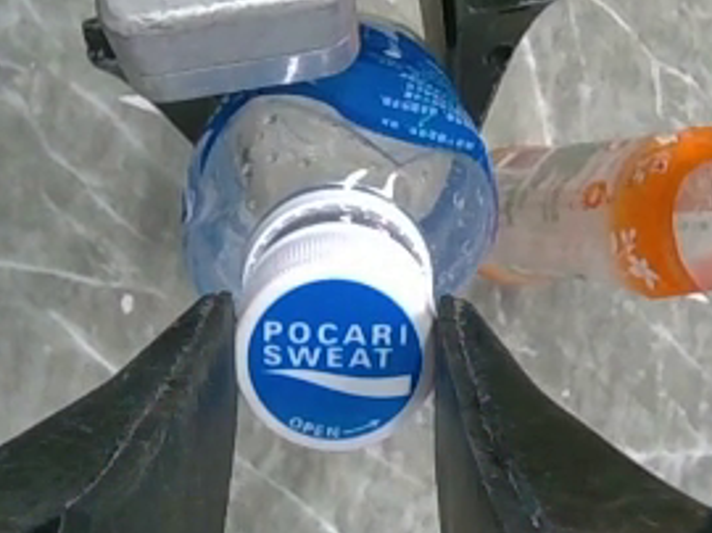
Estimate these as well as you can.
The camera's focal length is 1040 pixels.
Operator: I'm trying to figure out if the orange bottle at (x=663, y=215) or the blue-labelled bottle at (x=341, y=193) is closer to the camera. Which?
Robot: the blue-labelled bottle
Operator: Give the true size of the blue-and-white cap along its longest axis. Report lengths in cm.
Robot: roughly 3.9 cm
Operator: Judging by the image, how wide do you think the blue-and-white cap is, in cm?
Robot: roughly 2.6 cm
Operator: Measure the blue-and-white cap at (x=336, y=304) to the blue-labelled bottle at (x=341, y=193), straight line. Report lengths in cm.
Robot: roughly 2.6 cm
